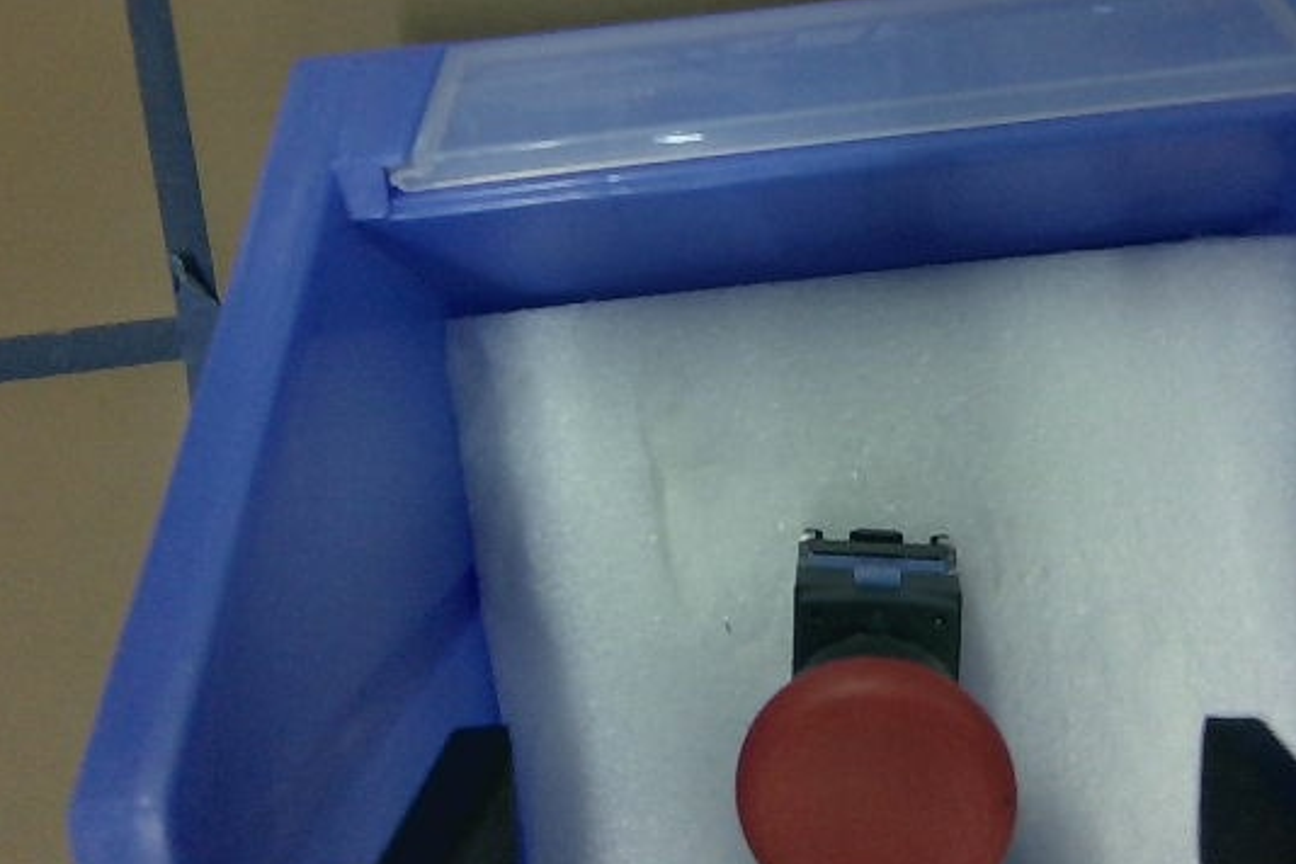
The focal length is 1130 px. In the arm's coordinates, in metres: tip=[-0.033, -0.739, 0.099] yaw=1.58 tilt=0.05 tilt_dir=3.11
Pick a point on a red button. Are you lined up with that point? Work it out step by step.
Red button: at (877, 792)
Where the gripper would land: (848, 752)
Error right in the picture ≈ 0.003 m
Error up in the picture ≈ -0.003 m
Picture right, in the arm's axes = (cos(yaw), sin(yaw)) = (cos(1.58), sin(1.58)) = (-0.009, 1.000)
Picture up, in the arm's axes = (-sin(yaw), cos(yaw)) = (-1.000, -0.009)
Move = error right × picture right + error up × picture up = 0.003 × (-0.009, 1.000) + (-0.003) × (-1.000, -0.009) = (0.003, 0.003) m
New position = tip + move = (-0.033, -0.739) + (0.003, 0.003) = (-0.030, -0.736) m
Distance to move = √(0.003² + 0.003²) = 0.004 m
Lined up (within 0.02 m)? 0.004 < 0.02, so yes
